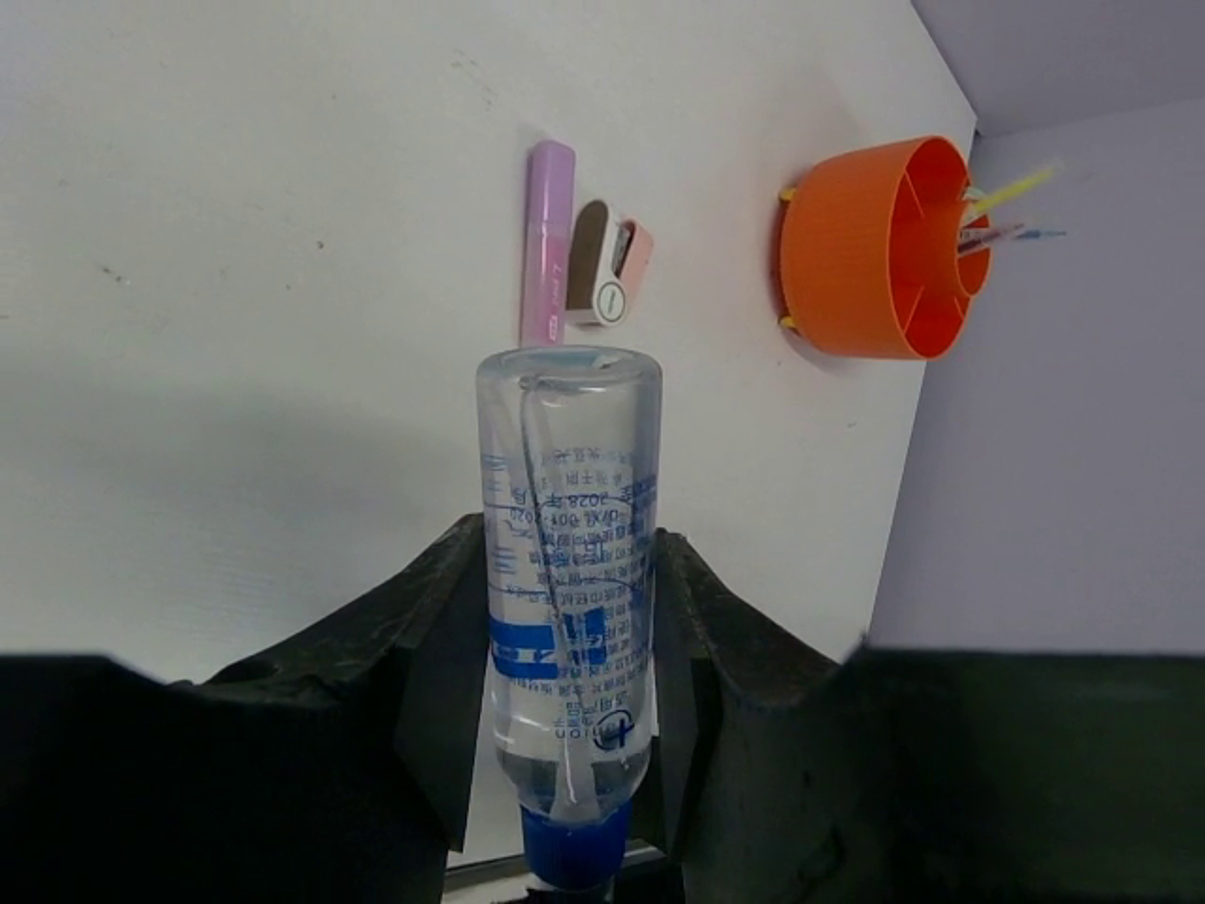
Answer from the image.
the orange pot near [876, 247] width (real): 0.147 metres
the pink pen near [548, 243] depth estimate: 0.366 metres
